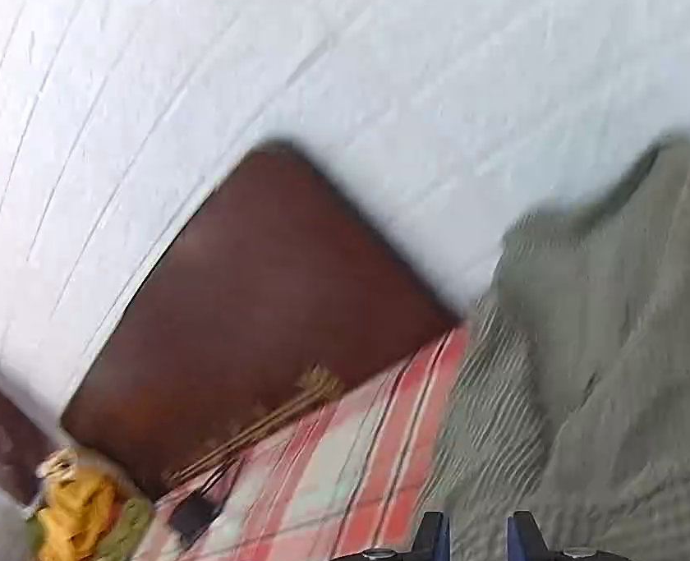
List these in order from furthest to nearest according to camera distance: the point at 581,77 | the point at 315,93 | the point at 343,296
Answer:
the point at 343,296 → the point at 315,93 → the point at 581,77

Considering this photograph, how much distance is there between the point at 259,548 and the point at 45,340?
0.649 meters

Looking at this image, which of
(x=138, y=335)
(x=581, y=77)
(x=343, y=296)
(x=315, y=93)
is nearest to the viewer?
(x=581, y=77)

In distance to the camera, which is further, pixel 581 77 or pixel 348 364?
pixel 348 364

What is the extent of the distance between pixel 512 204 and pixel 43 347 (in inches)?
32.35

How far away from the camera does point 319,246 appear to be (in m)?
0.564

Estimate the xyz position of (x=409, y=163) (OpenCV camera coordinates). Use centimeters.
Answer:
(5.0, -9.5, 49.7)

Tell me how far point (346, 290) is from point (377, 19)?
9.89 inches

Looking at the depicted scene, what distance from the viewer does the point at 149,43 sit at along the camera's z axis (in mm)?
526

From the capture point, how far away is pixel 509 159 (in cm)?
45.8

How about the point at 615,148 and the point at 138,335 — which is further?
the point at 138,335

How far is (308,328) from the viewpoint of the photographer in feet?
2.069

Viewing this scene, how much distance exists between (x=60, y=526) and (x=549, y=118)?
969 millimetres

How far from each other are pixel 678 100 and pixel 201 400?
2.154 feet

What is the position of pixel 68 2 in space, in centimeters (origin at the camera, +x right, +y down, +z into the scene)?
(-28.8, -28.3, 53.1)

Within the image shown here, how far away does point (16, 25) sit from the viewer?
1.883 feet

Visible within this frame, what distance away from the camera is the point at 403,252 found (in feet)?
1.806

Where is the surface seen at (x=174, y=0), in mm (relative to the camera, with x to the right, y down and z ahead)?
(-159, -246, 491)

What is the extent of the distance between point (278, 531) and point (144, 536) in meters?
0.468

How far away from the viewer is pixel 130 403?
890mm

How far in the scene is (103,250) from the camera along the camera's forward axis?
2.386ft

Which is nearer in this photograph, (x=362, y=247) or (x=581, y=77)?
(x=581, y=77)

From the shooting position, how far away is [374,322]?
587 millimetres
